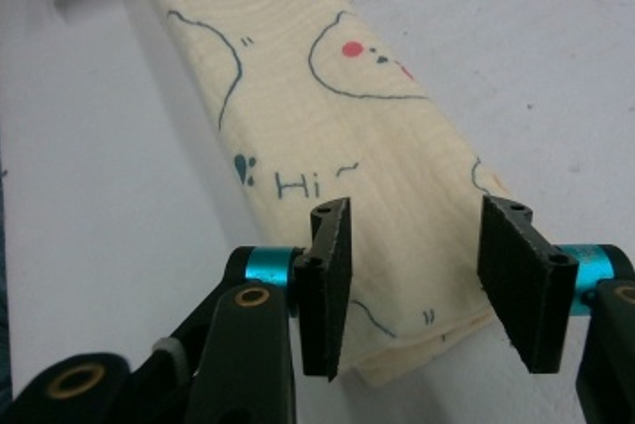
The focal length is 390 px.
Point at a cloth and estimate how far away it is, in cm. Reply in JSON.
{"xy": [336, 130], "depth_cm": 12.2}
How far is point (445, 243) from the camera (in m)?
0.100
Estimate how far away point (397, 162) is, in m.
0.114
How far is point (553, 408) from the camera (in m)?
0.100
